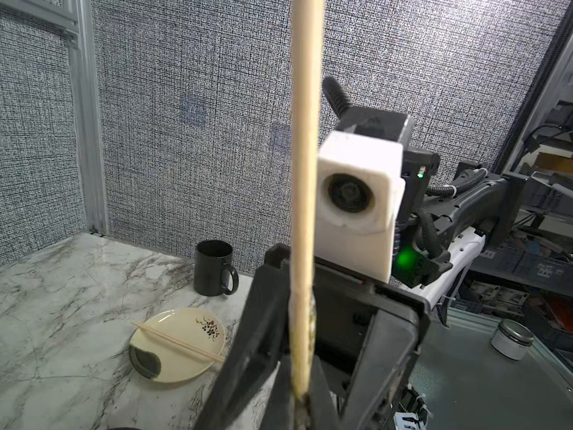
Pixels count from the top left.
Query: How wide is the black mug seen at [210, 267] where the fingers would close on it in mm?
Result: 84 mm.
